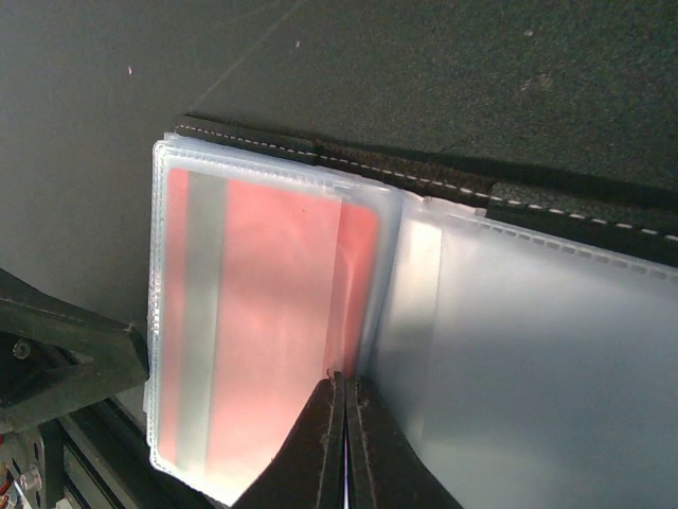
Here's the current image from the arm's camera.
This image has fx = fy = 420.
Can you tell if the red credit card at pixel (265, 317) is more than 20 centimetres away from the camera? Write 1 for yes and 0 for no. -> 0
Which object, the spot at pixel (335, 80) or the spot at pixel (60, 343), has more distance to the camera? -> the spot at pixel (60, 343)
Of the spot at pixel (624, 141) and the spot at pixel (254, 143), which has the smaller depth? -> the spot at pixel (624, 141)
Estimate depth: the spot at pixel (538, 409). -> about 8.0 centimetres
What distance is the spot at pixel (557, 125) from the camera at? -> about 6.7 centimetres
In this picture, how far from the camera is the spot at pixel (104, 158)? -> about 16.0 centimetres
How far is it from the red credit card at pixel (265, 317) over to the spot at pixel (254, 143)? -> about 4.6 centimetres
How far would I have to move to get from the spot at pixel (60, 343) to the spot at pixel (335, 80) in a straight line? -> about 10.4 centimetres
